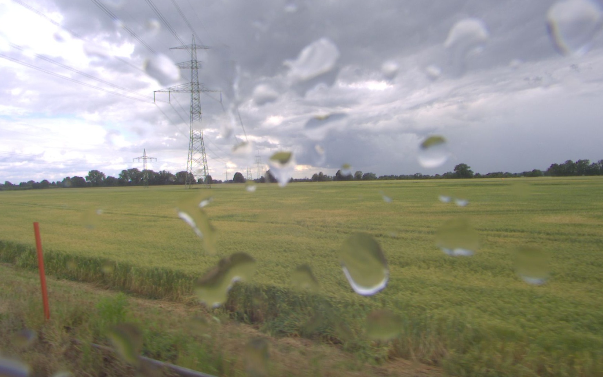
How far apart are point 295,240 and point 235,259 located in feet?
13.8

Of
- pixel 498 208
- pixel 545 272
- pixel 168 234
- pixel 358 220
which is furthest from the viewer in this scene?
pixel 498 208

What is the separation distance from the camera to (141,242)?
574 inches

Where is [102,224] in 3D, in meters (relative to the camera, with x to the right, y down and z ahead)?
(-12.48, 2.14, 22.08)

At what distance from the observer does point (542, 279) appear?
8873 millimetres

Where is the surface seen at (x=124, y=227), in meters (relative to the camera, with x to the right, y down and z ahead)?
(-10.02, 2.12, 19.90)

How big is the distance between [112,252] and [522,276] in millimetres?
11685

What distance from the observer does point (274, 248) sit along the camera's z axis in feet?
42.5

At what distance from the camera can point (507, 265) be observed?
10028 millimetres

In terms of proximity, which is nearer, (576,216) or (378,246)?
(378,246)

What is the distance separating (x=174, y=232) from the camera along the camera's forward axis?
1750 centimetres

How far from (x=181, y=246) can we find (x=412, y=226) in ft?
39.1

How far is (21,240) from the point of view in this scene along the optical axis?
14023mm

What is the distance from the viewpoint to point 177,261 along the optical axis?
33.6 feet

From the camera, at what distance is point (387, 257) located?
36.6 ft

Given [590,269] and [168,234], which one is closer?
[590,269]

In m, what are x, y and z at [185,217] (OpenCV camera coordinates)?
(-8.92, 2.15, 27.22)

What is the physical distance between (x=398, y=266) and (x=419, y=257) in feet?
3.52

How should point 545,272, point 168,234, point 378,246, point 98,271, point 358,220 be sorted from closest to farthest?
point 545,272, point 98,271, point 378,246, point 168,234, point 358,220

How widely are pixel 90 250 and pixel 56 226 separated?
11833 millimetres

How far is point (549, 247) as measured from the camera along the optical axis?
13.3 meters

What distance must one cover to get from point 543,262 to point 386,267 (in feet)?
14.9

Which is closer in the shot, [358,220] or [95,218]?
[358,220]
